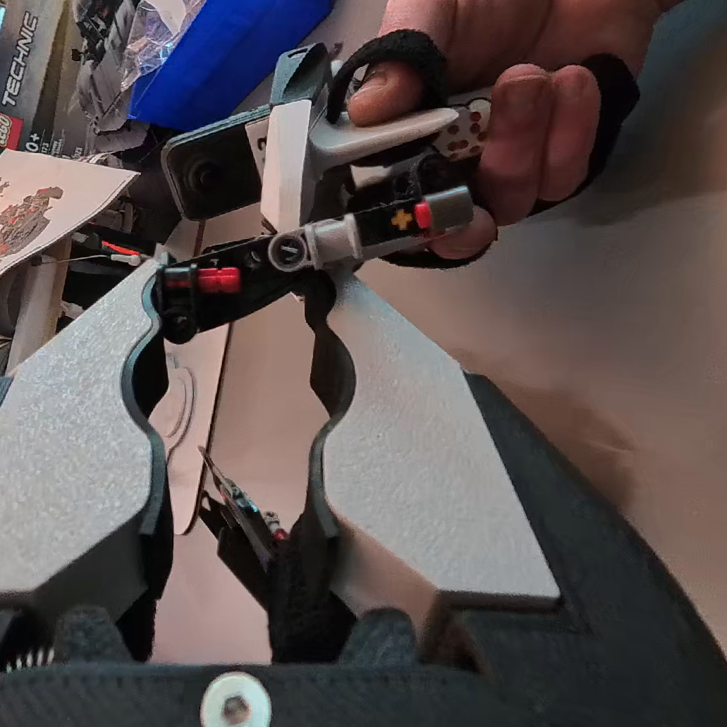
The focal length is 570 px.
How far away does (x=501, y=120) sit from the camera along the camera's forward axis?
0.697 ft

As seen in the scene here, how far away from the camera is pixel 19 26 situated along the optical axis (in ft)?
1.822

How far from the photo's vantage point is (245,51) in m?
0.523

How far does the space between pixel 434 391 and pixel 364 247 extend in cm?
4.0

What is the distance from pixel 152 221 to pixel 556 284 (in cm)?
56.4

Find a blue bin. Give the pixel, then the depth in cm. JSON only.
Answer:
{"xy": [253, 22], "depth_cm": 48.3}

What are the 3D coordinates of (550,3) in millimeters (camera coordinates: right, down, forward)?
(67, -140, 227)

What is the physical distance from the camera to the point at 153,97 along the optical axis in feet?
1.903

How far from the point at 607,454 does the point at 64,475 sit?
0.219 m

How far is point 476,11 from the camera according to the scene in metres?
0.216

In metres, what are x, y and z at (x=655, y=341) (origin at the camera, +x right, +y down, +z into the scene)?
(0.103, -0.011, 0.242)

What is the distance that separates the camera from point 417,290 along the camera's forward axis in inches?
13.46

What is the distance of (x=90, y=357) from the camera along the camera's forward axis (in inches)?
3.51

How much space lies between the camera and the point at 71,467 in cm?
7.1

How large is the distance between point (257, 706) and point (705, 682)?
4.4 cm

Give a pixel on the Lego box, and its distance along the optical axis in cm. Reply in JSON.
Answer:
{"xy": [70, 22], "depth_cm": 59.1}
